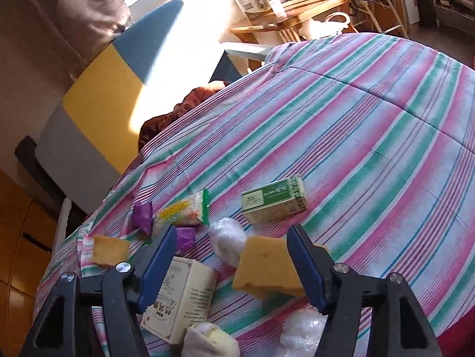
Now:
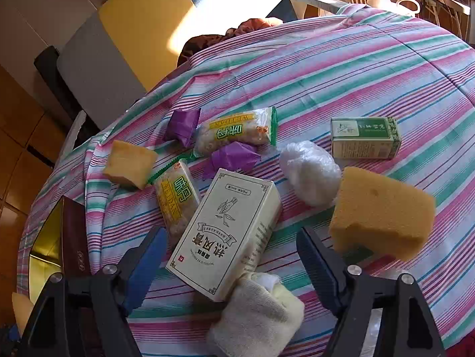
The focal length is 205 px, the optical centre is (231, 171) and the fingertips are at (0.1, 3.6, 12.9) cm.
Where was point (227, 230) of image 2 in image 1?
[170, 297]
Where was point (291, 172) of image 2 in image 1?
[214, 246]
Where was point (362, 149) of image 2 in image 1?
[272, 212]
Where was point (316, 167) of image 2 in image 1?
[227, 241]
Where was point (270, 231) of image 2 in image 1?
[210, 291]
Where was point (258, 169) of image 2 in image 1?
[199, 245]
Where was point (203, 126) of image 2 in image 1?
[156, 216]
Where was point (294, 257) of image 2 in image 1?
[232, 308]
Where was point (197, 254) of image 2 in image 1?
[157, 314]
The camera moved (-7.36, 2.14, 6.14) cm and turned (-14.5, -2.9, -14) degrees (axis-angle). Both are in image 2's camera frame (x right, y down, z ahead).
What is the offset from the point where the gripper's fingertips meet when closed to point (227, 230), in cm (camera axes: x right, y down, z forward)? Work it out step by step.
Match in image 1: (170, 297)
Lens distortion: too large to triangulate
Depth ≈ 14.4 cm
Right of the camera = (x − centre x) × depth ÷ focal length = (227 − 231) × 14.4 ÷ 205 = -0.3 cm
Down from the camera = (y − centre y) × depth ÷ focal length = (230 − 171) × 14.4 ÷ 205 = 4.1 cm
Offset = (right, down, depth) − fingertips = (-0.3, 4.1, 14.4) − (0.1, 3.6, 12.9) = (-0.4, 0.5, 1.5) cm
Would closing now pinch that exact spot? maybe
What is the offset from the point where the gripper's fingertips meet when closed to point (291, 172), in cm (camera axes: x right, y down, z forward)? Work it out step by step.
Match in image 1: (214, 246)
Lens distortion: small
With the camera's turn undone = (214, 246) rotated by (14.5, 2.9, 14) degrees = (215, 187)
Disparity in x = 215 − 291 = -76 px
Pixels from centre = 215 − 231 = -16 px
Depth = (focal length × move right − pixels from centre × move ahead) ÷ disparity = (205 × (-7.36) − (-16) × 6.14) ÷ (-76) = (-1508.8 − (-98.24)) ÷ (-76) = -1410.56 ÷ (-76) = 18.6 cm
Right of the camera ≈ 5.6 cm
Down from the camera ≈ 0.1 cm
Offset = (right, down, depth) − fingertips = (5.6, 0.1, 18.6) − (0.1, 3.6, 12.9) = (5.5, -3.5, 5.7) cm
Would closing now pinch that exact spot? no
